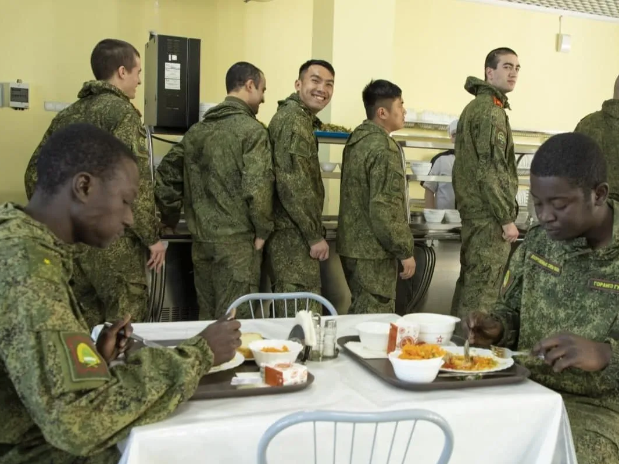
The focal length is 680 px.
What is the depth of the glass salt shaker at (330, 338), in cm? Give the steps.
Edges: (330, 317), (330, 358)
Physical span ≈ 10.5 cm
Span in the image = 358 - 317 = 41 px
Distance from the camera = focal length · physical span / span in the image = 680 · 10.5 / 41 = 174.1 cm
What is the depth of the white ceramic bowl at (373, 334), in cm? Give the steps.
Edges: (356, 328), (389, 328)
Physical span ≈ 8.7 cm
Span in the image = 389 - 356 = 33 px
Distance from the camera = focal length · physical span / span in the image = 680 · 8.7 / 33 = 179.3 cm
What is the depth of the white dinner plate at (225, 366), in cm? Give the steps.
Edges: (208, 374), (241, 354)
Physical span ≈ 9.0 cm
Span in the image = √((241 - 208)² + (374 - 354)²) = 39 px
Distance from the camera = focal length · physical span / span in the image = 680 · 9.0 / 39 = 156.9 cm
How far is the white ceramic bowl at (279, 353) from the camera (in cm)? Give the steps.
Edges: (252, 354), (302, 346)
Physical span ≈ 11.8 cm
Span in the image = √((302 - 252)² + (354 - 346)²) = 51 px
Distance from the camera = focal length · physical span / span in the image = 680 · 11.8 / 51 = 157.3 cm
